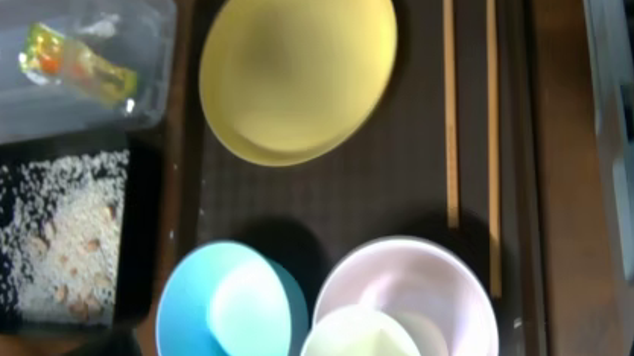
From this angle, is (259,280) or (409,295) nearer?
(409,295)

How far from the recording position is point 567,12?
0.323 m

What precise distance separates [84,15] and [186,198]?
0.171m

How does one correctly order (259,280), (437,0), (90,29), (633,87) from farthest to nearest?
1. (90,29)
2. (259,280)
3. (437,0)
4. (633,87)

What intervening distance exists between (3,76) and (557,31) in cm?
61.7

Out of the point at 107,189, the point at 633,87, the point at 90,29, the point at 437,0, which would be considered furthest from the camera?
the point at 107,189

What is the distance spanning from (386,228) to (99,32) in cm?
30.0

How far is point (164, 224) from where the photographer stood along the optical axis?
1.527 ft

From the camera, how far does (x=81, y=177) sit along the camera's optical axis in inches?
20.98

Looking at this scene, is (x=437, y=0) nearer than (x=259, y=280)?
Yes

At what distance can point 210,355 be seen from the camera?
402 millimetres

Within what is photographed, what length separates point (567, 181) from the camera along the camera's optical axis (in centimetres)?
30.4

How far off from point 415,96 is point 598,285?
181 mm

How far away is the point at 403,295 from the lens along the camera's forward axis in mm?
336

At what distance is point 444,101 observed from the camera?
0.353m

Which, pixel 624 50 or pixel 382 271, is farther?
pixel 382 271

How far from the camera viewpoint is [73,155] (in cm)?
54.4

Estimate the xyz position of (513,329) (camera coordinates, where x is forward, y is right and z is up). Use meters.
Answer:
(0.302, 0.126, -0.097)

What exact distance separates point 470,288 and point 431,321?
2.15 inches

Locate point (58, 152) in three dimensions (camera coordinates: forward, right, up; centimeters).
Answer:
(54.8, -26.7, 2.6)

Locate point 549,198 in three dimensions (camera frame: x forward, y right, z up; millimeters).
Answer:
(307, 153, -13)

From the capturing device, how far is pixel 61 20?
1.831ft

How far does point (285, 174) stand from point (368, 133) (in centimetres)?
7.9
